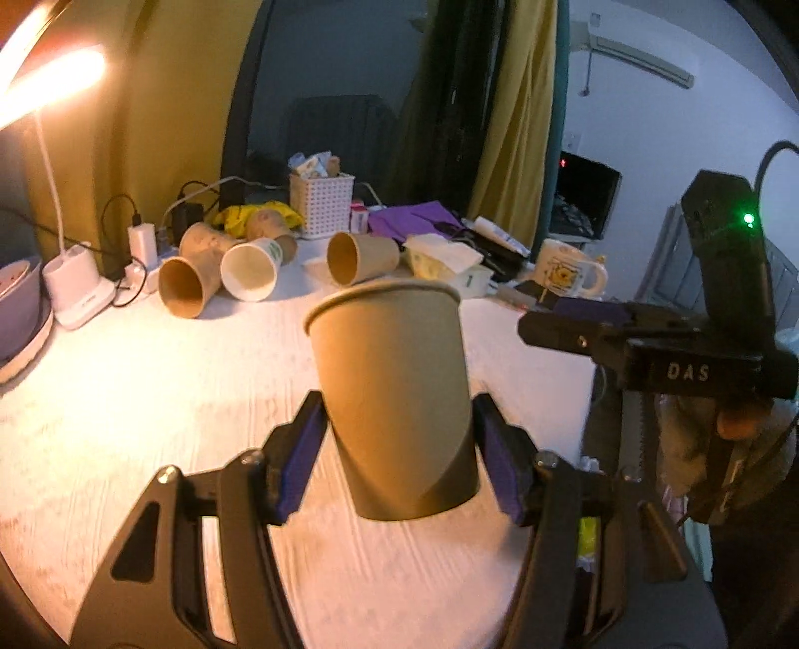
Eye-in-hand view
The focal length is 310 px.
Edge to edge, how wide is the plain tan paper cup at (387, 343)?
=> Roughly 5.1 centimetres.
